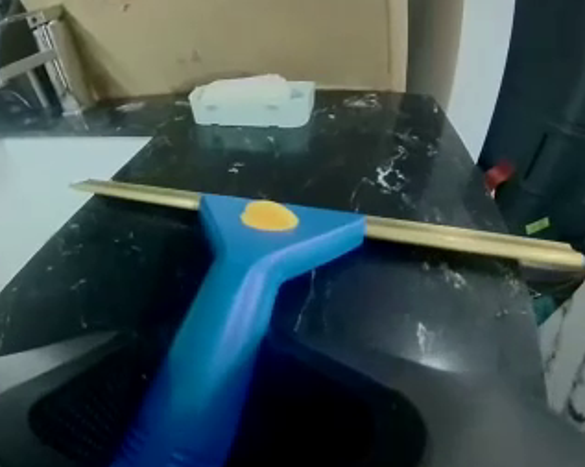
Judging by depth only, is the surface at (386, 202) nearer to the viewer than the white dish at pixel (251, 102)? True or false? true
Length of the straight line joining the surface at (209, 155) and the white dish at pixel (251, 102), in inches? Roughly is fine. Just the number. 3
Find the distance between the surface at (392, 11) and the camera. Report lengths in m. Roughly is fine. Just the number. 0.23
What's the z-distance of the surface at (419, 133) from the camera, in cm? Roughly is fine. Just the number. 24
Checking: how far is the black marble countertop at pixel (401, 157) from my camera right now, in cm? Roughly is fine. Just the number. 21
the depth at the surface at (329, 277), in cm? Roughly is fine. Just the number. 14
